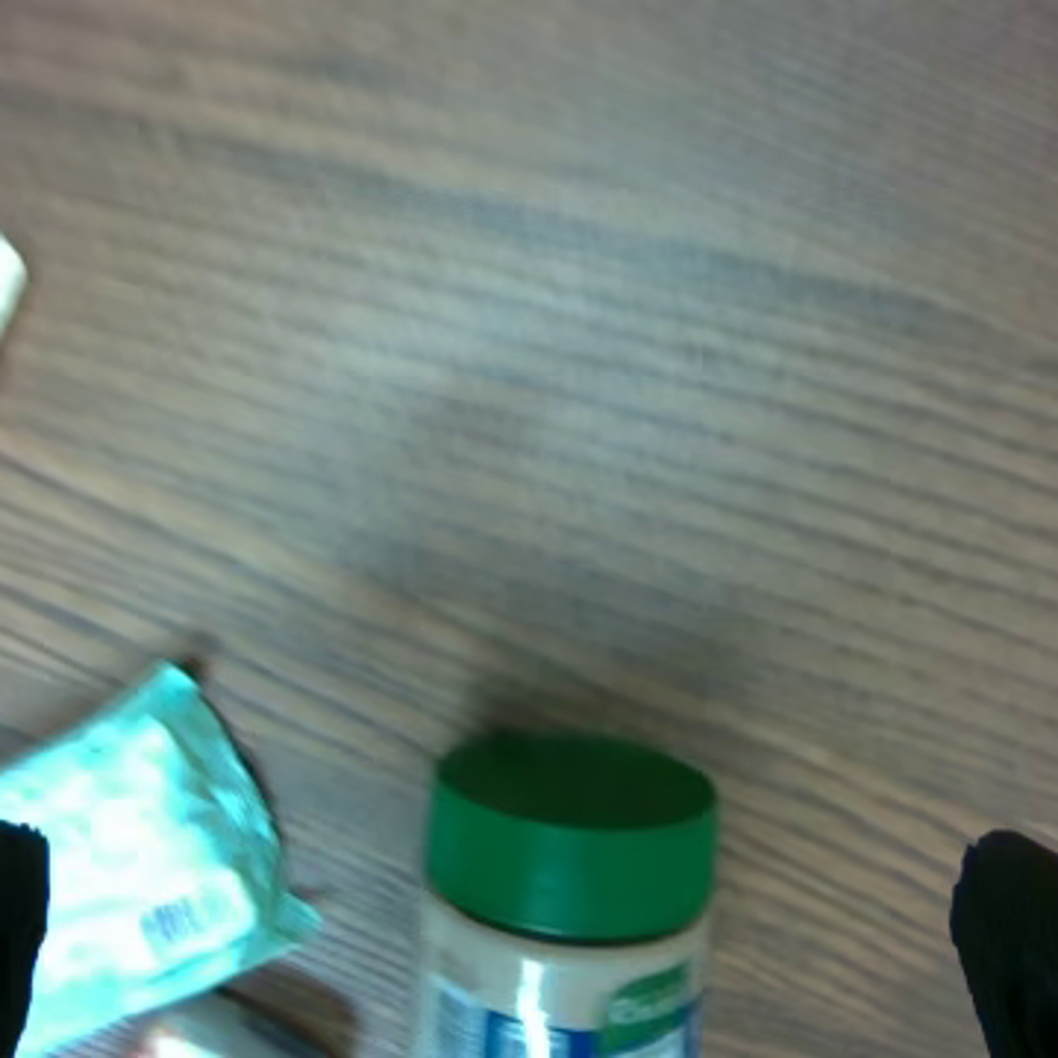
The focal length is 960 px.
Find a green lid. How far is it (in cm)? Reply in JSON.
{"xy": [568, 853], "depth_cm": 19.0}
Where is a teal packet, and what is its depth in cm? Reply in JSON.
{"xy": [177, 912], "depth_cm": 23.6}
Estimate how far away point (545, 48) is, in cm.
24.0
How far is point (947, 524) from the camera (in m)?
0.253
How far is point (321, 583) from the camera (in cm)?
24.9
